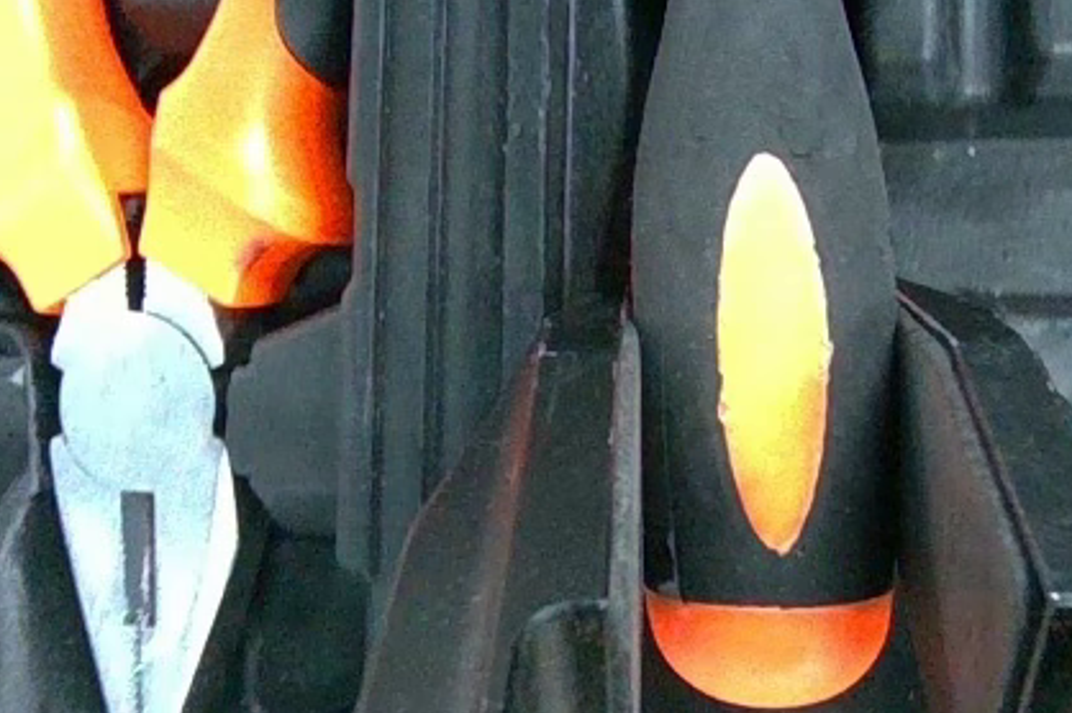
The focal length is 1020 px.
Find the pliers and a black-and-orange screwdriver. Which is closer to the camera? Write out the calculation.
Pliers: at (121, 198), depth: about 10.5 cm
Black-and-orange screwdriver: at (768, 234), depth: about 7.8 cm
Depths: 7.8 < 10.5
Answer: black-and-orange screwdriver
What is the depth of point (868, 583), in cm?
8.0
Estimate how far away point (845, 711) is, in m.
0.095
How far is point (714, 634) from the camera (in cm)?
8.0
